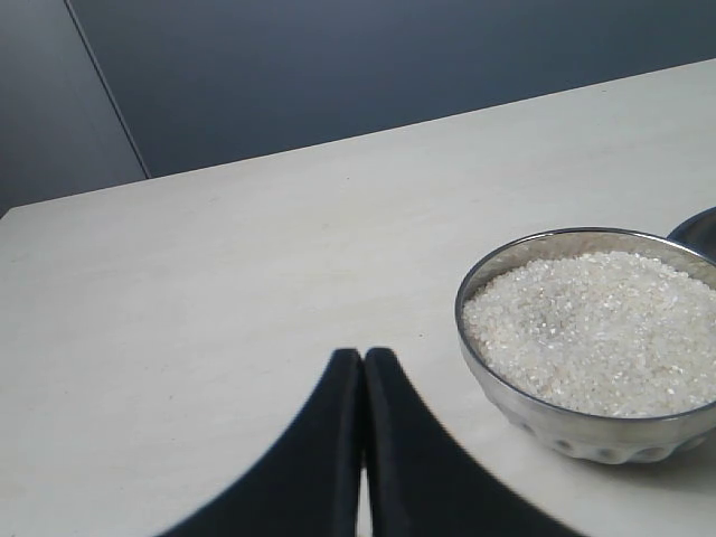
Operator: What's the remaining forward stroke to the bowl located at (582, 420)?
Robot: Roughly 0.085 m.
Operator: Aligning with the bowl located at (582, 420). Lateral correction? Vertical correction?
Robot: Right 0.090 m and down 0.074 m.
